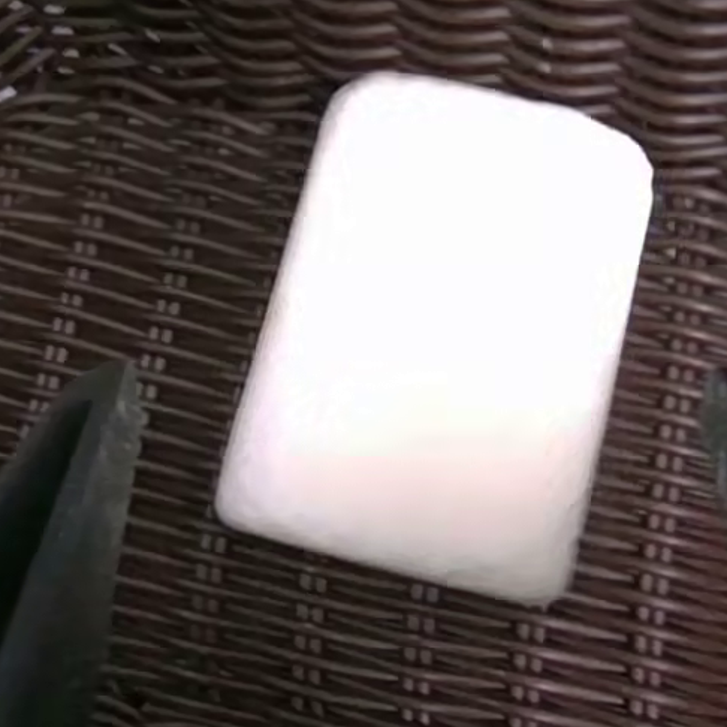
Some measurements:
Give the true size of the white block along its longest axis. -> 9.2 centimetres
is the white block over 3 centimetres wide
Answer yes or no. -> yes
